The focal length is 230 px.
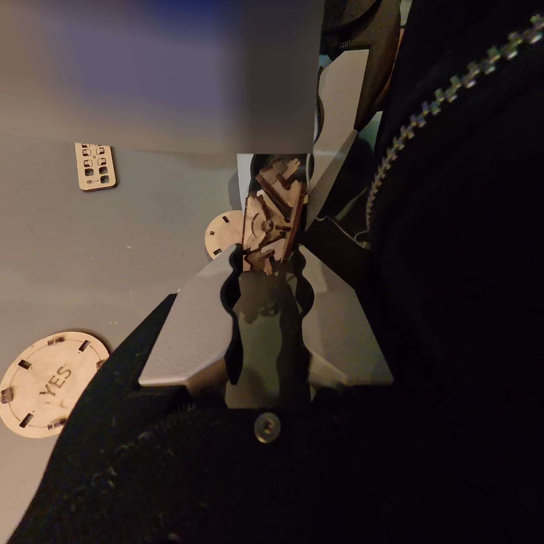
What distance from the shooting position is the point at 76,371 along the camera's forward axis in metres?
0.130

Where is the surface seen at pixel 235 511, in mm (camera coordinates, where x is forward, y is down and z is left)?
(39, 41, 6)

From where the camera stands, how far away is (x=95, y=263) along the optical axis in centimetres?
15.7

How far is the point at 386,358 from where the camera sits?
70mm

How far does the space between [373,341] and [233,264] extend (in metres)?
0.072

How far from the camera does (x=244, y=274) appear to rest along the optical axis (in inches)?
6.75

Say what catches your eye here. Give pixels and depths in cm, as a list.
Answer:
- dark zipped garment (456, 206): 5.2 cm
- small laser-cut wooden assembly (272, 218): 12.5 cm
- grey tabletop (118, 265): 15.9 cm

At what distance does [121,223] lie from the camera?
170 millimetres

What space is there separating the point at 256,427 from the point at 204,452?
0.037 ft

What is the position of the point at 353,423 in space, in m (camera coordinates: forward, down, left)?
(0.051, 0.034, -0.018)

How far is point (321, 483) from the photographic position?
0.139ft

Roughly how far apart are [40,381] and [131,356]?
0.107 m

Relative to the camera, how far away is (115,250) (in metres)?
0.162

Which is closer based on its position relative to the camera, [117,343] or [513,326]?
[513,326]

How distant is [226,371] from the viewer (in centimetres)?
6.9

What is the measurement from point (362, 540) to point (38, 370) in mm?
171

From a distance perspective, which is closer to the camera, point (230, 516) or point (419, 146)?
point (230, 516)

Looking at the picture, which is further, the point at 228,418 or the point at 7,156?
the point at 7,156
